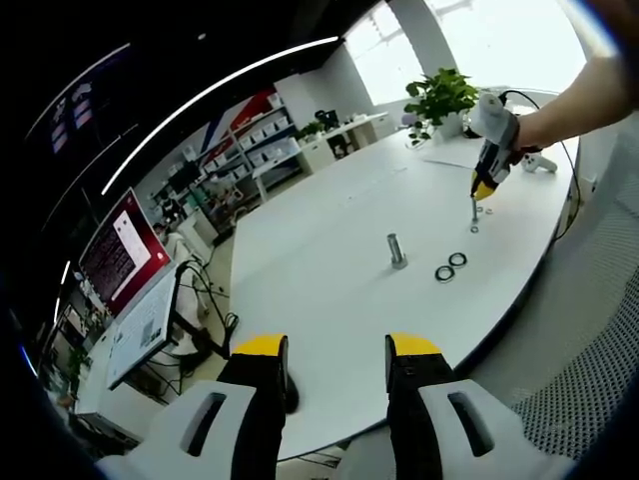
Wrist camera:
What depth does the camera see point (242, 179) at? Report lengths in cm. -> The depth is 520.6 cm.
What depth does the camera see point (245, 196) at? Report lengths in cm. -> The depth is 506.8 cm.
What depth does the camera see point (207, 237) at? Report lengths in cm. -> The depth is 376.3 cm.
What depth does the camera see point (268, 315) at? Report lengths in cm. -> The depth is 43.5 cm.
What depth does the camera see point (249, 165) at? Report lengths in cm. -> The depth is 514.6 cm.
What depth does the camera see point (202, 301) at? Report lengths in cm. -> The depth is 210.2 cm.
